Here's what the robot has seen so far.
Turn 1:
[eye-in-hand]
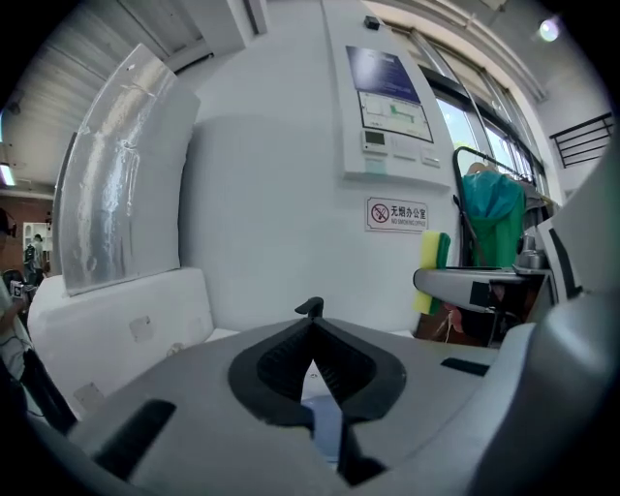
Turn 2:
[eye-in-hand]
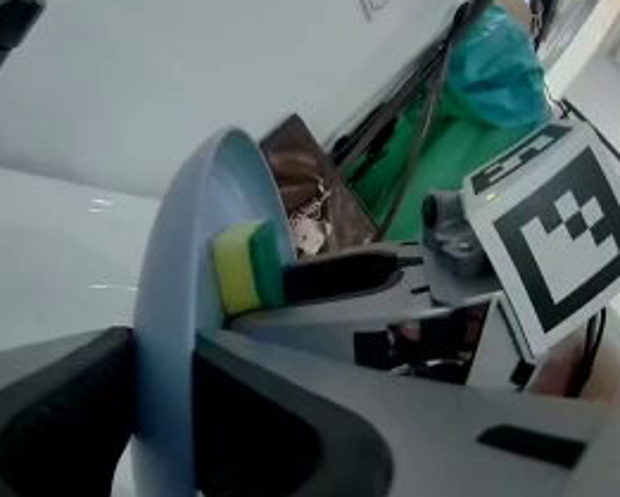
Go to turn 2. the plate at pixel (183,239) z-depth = 10.0cm
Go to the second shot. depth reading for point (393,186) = 63.8cm
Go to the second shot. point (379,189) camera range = 66.5cm
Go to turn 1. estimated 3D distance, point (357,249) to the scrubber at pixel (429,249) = 34.8cm
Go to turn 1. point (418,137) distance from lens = 39.8cm
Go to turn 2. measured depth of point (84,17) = 18.9cm
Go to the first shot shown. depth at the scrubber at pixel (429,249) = 12.3cm
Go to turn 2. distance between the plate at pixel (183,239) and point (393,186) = 57.5cm
